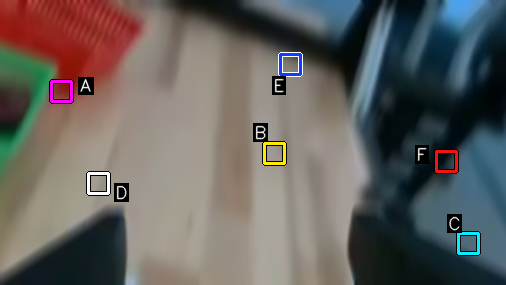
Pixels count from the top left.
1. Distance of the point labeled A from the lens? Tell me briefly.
Estimated at 48.2 cm.
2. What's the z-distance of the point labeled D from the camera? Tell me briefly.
It's 42.3 cm away.
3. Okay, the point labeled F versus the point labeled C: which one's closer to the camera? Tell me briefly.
The point labeled F, it seems.
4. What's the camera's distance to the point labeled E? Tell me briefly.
76.2 cm from the camera.
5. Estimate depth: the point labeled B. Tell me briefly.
Around 56.9 cm.
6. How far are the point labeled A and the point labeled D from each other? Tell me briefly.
It's about 11.2 cm.
